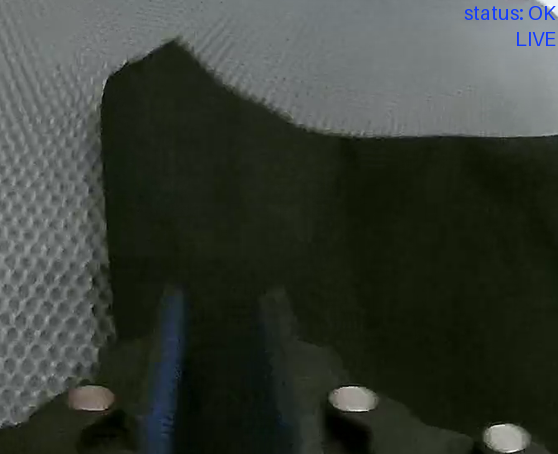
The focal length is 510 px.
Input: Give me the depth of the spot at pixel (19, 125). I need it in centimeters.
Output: 18.6
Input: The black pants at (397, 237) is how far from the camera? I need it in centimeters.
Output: 23.7
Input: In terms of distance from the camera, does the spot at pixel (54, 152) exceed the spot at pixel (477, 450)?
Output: yes
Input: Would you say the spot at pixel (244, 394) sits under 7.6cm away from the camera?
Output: no
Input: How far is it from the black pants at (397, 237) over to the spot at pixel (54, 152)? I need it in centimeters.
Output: 15.8
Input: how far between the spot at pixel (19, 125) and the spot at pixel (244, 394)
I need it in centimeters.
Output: 13.8
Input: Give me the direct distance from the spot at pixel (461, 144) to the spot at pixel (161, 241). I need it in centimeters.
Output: 16.1
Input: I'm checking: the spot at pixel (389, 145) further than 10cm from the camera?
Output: yes
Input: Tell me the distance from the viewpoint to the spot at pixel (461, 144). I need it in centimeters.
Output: 24.9
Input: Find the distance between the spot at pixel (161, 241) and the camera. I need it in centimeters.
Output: 17.6
